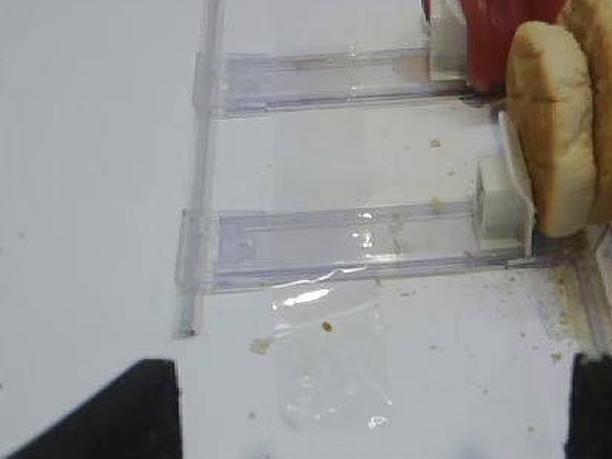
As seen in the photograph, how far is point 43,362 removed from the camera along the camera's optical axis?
0.31m

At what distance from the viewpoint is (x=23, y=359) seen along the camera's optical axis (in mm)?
314

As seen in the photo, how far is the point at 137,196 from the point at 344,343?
0.12m

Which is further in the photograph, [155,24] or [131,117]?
[155,24]

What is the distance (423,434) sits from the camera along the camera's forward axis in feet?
0.91

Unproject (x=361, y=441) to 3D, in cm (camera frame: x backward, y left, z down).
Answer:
(-27.9, -2.1, 8.0)

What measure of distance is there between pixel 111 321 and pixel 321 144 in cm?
12.7

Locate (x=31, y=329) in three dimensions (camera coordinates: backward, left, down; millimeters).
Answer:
(-322, 114, 42)

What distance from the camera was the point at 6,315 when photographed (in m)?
0.33

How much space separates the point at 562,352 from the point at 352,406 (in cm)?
8.7

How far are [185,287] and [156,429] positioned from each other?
0.713 ft

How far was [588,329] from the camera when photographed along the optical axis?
29.4 centimetres

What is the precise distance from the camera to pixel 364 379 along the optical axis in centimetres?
29.3

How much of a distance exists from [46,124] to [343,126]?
0.15 m

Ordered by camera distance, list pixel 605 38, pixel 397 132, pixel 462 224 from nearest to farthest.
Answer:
pixel 605 38 < pixel 462 224 < pixel 397 132

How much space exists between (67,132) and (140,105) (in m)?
0.04

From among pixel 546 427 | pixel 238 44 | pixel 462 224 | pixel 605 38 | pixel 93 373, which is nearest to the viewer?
pixel 605 38

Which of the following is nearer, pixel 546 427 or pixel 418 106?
pixel 546 427

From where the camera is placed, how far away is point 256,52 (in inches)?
15.89

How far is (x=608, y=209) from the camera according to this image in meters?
0.26

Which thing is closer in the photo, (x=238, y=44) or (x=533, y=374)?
(x=533, y=374)

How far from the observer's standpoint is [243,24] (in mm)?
417

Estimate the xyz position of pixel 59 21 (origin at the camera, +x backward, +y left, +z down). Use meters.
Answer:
(-0.432, 0.136, -0.116)
